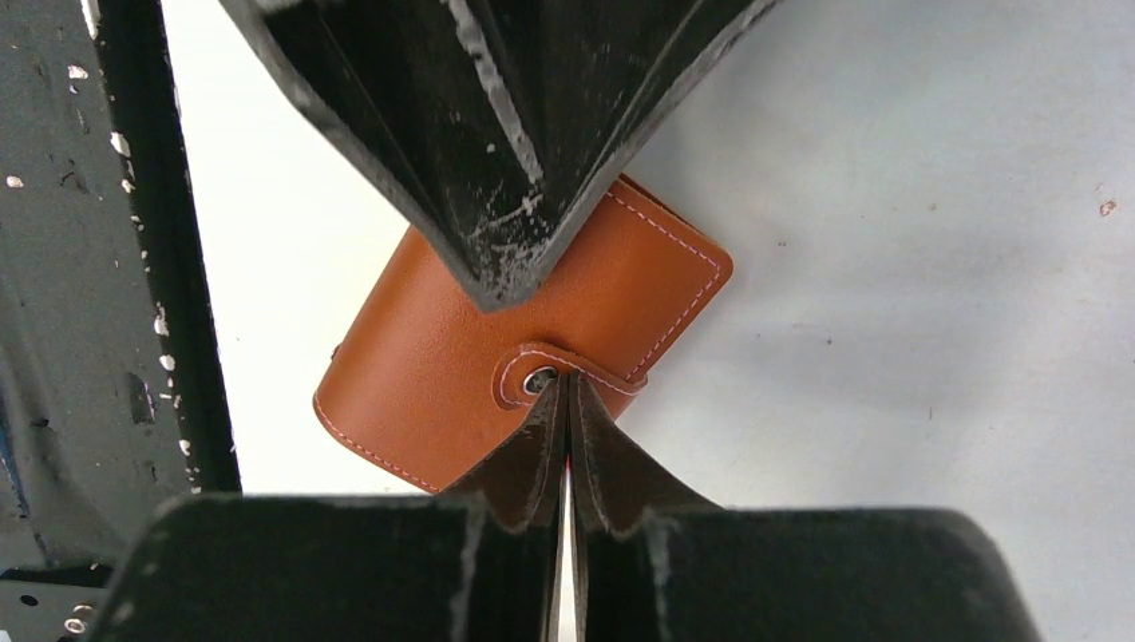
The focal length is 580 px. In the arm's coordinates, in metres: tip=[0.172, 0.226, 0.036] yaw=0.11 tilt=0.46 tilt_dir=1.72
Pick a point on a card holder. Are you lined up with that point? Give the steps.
Card holder: pixel (427, 391)
Spot straight below the gripper: (568, 338)
Gap right in the picture ≈ -0.036 m
Gap up in the picture ≈ -0.002 m
Picture right, in the arm's axes = (cos(yaw), sin(yaw)) = (cos(0.11), sin(0.11)) = (0.994, 0.110)
Picture up, in the arm's axes = (-sin(yaw), cos(yaw)) = (-0.110, 0.994)
Move = gap right × picture right + gap up × picture up = -0.036 × (0.994, 0.110) + (-0.002) × (-0.110, 0.994) = (-0.036, -0.006) m
New position = tip + move = (0.172, 0.226) + (-0.036, -0.006) = (0.136, 0.220) m
Distance to move = √((-0.036)² + (-0.006)²) = 0.036 m
Lined up (within 0.02 m)? 0.036 ≥ 0.02, so no
